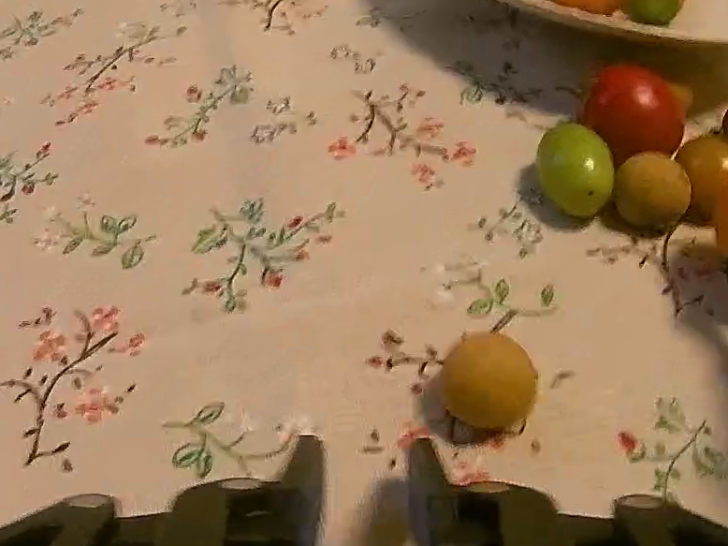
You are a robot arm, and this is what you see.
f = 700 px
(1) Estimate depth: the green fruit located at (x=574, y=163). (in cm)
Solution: 21.9
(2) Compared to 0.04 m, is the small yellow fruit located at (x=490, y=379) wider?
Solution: No.
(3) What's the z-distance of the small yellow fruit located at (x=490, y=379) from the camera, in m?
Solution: 0.169
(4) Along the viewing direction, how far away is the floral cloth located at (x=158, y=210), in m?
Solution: 0.234
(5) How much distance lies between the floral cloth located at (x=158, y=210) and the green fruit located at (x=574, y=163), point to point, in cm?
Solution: 14.2
